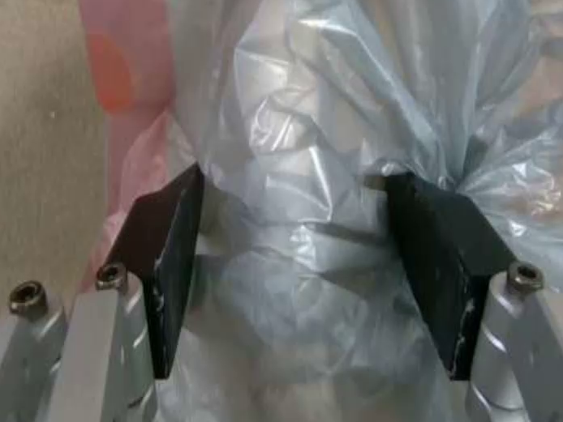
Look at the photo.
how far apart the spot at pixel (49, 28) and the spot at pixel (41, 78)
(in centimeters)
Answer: 3.5 cm.
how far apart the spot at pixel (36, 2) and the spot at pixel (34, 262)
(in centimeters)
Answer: 17.4 cm.
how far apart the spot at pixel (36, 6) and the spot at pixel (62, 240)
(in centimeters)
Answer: 16.0 cm.
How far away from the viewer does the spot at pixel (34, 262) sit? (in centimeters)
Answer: 31.2 cm.
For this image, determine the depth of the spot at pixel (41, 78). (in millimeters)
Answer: 329 mm.
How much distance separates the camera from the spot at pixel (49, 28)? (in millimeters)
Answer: 334 mm.
